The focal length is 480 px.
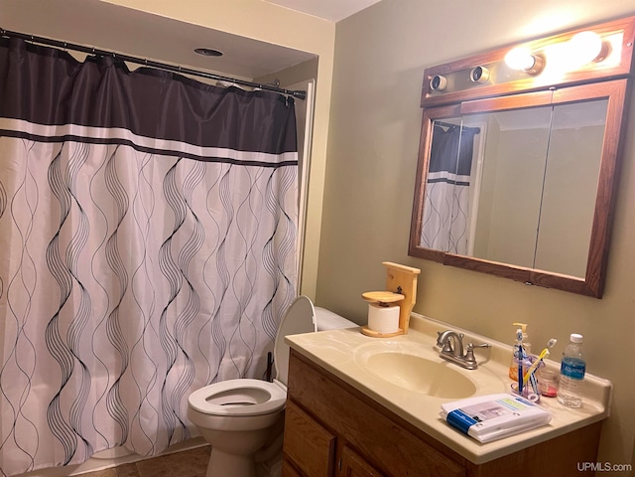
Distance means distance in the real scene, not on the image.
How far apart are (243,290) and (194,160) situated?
27.9 inches

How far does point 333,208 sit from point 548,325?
1.23 m

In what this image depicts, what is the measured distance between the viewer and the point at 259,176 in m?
2.51

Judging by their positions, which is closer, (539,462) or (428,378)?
(539,462)

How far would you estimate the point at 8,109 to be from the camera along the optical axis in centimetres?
192

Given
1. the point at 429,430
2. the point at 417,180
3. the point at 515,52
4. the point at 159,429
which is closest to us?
the point at 429,430

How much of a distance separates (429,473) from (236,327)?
60.1 inches

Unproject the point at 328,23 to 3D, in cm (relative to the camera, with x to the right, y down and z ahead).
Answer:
(6, -109, 245)

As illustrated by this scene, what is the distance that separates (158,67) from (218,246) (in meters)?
0.89

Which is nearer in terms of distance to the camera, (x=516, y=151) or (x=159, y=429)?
(x=516, y=151)

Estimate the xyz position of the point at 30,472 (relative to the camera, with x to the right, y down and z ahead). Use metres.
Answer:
(-1.28, 1.04, 2.16)

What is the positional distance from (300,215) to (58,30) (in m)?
1.47

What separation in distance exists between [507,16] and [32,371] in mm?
2332

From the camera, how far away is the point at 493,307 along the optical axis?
1.65m

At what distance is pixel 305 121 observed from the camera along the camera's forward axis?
2.53m

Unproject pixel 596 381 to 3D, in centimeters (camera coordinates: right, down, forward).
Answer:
(78, 40, 135)

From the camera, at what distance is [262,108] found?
8.15ft

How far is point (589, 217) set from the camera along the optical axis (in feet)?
4.56

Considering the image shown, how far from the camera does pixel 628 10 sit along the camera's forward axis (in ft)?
4.34

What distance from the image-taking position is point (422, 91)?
1.92 m

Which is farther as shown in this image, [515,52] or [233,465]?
[233,465]

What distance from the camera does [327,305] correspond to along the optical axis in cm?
251

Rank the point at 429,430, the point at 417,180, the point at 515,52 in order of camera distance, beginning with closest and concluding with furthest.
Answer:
the point at 429,430, the point at 515,52, the point at 417,180
